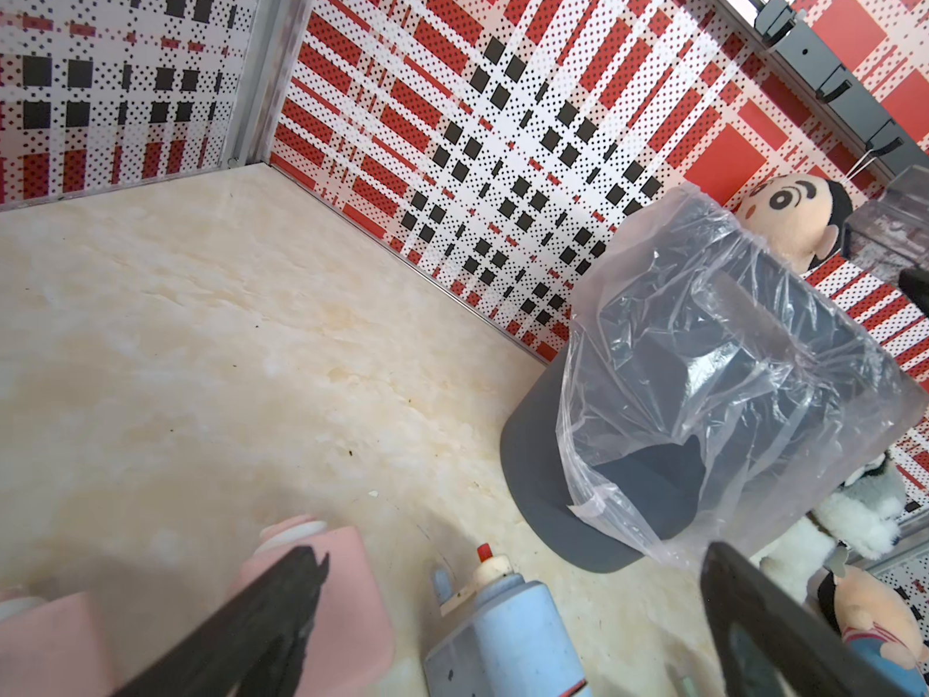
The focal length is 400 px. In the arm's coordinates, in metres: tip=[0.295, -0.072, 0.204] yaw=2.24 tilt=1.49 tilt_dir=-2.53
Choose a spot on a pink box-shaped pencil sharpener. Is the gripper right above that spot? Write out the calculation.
Pink box-shaped pencil sharpener: at (360, 602)
Going straight down, the gripper lands: below the picture
Error right in the picture: about 0.002 m
Error up in the picture: about 0.039 m
Picture right, in the arm's axes = (cos(yaw), sin(yaw)) = (cos(2.24), sin(2.24)) = (-0.620, 0.784)
Picture up, in the arm's axes = (-sin(yaw), cos(yaw)) = (-0.784, -0.620)
Move = error right * picture right + error up * picture up = 0.002 * (-0.620, 0.784) + 0.039 * (-0.784, -0.620) = (-0.032, -0.023) m
New position = tip + move = (0.295, -0.072) + (-0.032, -0.023) = (0.263, -0.095) m
Distance to move = sqrt((-0.032)^2 + (-0.023)^2) = 0.039 m
Lined up (within 0.02 m)? 0.039 >= 0.02, so no
